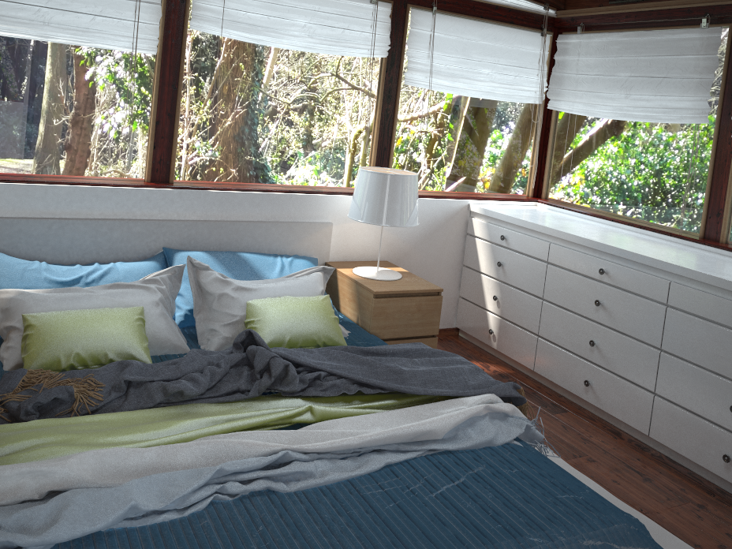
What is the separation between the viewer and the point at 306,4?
374 cm

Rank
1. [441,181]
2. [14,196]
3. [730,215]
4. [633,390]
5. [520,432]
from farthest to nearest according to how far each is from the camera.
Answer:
[441,181], [730,215], [633,390], [14,196], [520,432]

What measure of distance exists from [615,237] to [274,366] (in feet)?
7.08

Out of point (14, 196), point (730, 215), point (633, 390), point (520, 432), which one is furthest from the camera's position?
point (730, 215)

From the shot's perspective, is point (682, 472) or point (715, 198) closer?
point (682, 472)

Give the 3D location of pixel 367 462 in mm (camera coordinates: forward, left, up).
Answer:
(2330, -3, -584)

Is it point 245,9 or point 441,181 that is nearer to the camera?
point 245,9

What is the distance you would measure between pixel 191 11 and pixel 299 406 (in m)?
2.17

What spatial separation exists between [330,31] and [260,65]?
467mm

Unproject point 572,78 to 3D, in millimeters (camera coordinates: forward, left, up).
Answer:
(4476, -1387, 1301)

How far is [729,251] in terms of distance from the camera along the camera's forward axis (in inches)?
143

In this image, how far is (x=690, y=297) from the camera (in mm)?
3162

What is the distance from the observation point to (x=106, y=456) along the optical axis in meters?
2.07

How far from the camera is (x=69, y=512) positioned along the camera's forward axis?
5.93 feet

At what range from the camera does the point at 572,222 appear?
4.18 metres

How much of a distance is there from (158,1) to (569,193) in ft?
9.63

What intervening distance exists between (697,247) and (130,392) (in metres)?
2.95

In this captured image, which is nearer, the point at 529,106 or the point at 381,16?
the point at 381,16

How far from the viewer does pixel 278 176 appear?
3.97 meters

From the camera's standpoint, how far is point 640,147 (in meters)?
4.17

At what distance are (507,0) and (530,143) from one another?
102 cm

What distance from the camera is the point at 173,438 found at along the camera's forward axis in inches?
87.3

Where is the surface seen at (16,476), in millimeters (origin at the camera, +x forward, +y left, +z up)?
(1914, 912, -517)
